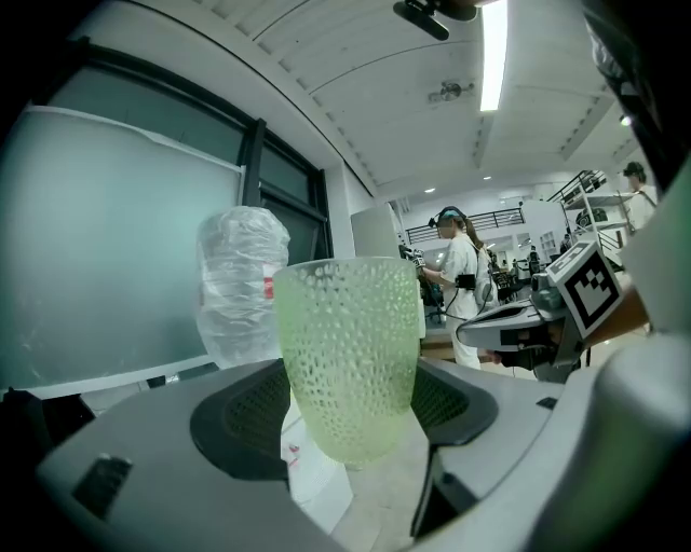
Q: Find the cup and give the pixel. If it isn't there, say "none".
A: [352, 349]
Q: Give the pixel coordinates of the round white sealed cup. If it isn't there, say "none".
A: none
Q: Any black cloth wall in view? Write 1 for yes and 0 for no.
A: 0
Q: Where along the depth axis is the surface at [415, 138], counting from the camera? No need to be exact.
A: about 169 cm
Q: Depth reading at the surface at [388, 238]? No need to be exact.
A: about 147 cm
